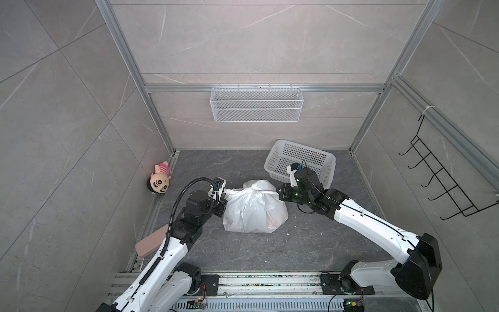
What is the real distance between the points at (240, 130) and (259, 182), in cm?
47.7
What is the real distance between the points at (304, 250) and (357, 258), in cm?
22.7
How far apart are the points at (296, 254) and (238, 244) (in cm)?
26.2
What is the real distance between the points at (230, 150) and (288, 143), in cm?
38.1
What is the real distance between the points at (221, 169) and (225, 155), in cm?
10.5
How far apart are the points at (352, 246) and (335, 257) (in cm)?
9.8
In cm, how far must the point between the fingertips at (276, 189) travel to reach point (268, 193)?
4.0
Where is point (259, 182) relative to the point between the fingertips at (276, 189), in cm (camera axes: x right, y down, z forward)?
-7.2, -3.1, 1.3
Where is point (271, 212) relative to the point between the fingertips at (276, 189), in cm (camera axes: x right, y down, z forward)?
-2.1, 10.2, 2.3
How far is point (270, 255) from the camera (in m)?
0.828
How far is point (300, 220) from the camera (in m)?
0.933
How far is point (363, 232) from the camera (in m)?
0.493
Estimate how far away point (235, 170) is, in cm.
113.2
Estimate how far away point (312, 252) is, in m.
0.837
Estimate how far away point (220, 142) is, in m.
1.242
